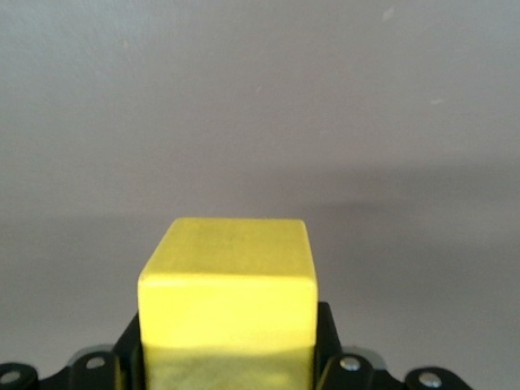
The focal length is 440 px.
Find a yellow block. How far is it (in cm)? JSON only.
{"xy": [227, 286], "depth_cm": 11.5}
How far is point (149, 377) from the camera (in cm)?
12.2
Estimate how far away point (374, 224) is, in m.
0.307
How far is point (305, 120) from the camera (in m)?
0.294
